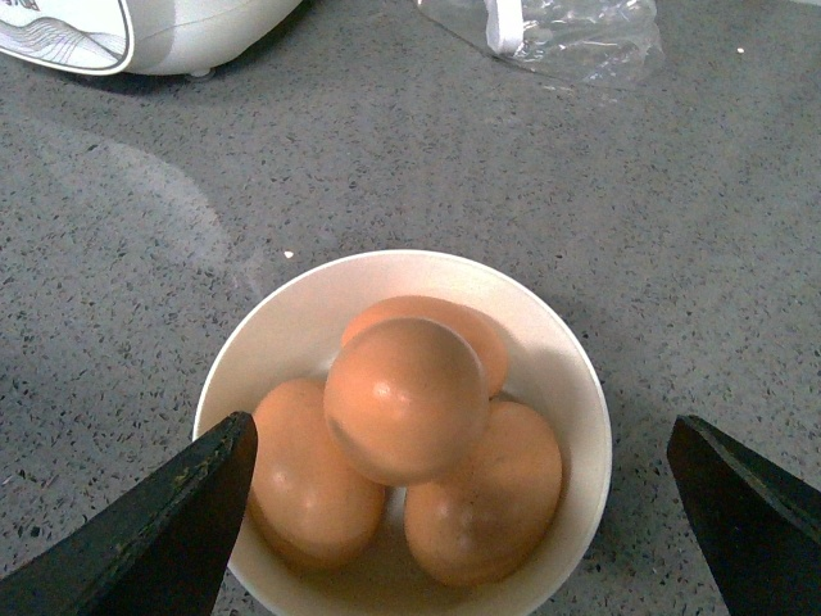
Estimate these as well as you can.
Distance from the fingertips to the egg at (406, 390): 16 mm.
